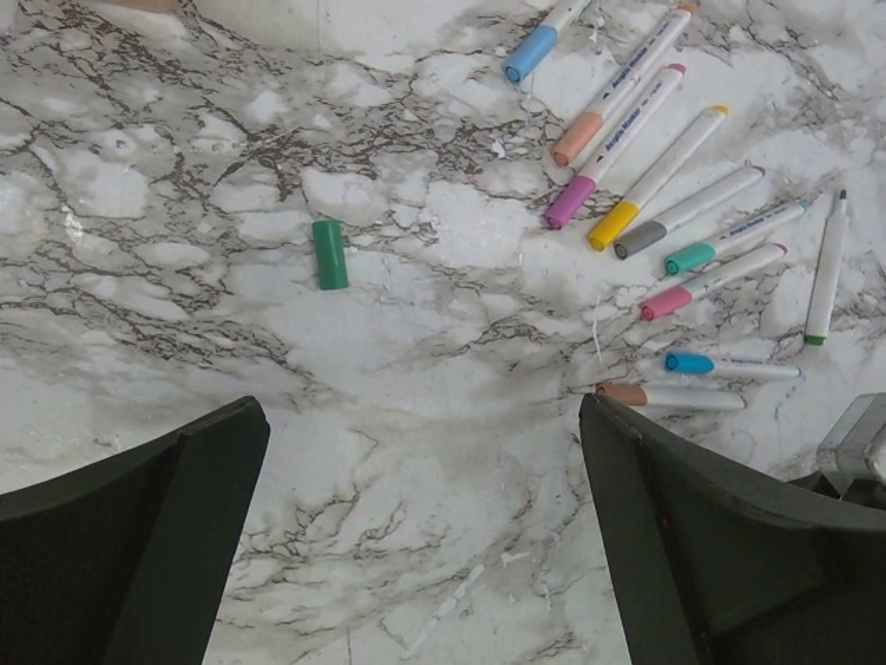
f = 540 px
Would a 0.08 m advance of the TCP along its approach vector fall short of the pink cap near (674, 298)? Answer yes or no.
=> yes
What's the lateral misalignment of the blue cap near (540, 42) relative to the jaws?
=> right 0.054 m
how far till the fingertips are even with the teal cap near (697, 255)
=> approximately 0.166 m
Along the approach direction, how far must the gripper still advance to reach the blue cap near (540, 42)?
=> approximately 0.200 m
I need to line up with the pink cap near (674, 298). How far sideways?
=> right 0.144 m
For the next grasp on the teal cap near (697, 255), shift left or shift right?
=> right
